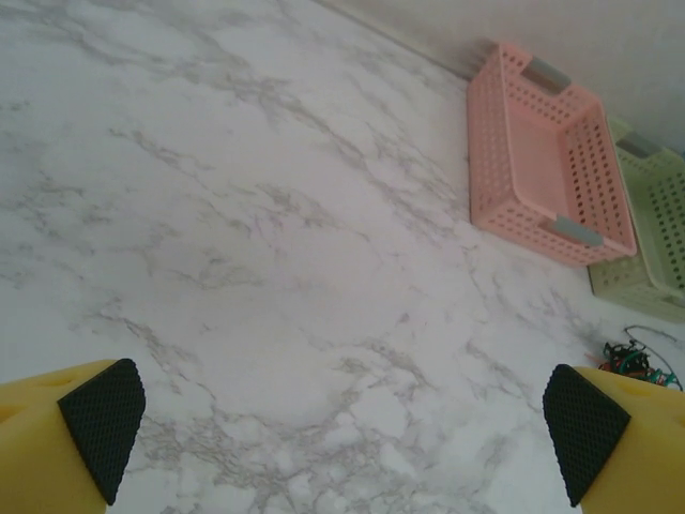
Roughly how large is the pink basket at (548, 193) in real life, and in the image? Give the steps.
True size ≈ 31.4 cm
Edge pixels: (514, 47), (560, 262)
Size in pixels = √((560 - 514)² + (262 - 47)²) = 220 px
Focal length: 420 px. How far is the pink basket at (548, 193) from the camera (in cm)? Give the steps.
Depth = focal length · true size / size in pixels = 420 · 31.4 / 220 = 59.9 cm
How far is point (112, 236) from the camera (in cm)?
34.3
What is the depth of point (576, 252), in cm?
54.0
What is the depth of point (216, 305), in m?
0.36
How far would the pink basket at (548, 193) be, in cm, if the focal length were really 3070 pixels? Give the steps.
Depth = focal length · true size / size in pixels = 3070 · 31.4 / 220 = 438.2 cm
